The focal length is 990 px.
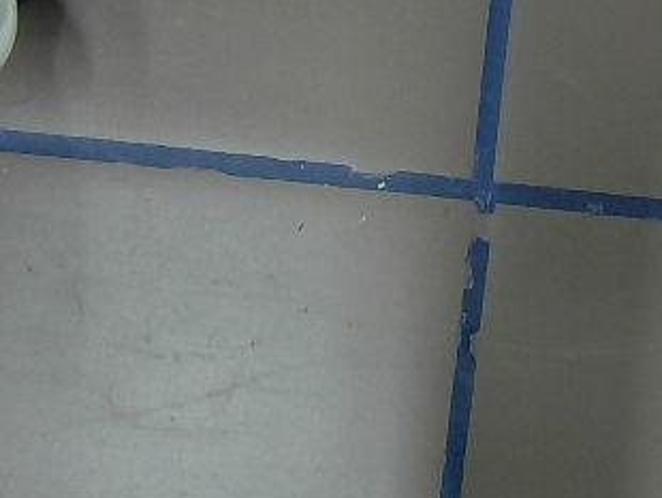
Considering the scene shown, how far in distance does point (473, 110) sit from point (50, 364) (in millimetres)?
235

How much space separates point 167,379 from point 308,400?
0.068 m

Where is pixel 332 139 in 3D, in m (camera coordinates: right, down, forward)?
(0.001, -0.051, 0.467)

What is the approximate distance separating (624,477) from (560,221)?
131 mm

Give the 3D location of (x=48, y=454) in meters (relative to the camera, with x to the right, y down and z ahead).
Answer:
(-0.137, 0.100, 0.489)

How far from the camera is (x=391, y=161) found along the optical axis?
466 mm

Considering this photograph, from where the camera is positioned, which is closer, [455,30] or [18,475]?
[455,30]

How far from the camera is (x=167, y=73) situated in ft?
1.540

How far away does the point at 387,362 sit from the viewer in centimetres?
47.4

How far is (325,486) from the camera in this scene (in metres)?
0.482

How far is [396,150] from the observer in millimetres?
465

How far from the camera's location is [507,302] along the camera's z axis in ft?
1.536

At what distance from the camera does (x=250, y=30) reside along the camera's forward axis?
465mm

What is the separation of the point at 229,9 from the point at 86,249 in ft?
0.426

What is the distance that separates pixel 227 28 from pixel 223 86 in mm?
26

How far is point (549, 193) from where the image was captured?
46.2 cm

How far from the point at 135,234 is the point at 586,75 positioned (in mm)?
223

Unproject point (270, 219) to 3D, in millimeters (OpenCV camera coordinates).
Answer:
(-28, -14, 472)

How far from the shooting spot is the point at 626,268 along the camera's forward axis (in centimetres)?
46.3
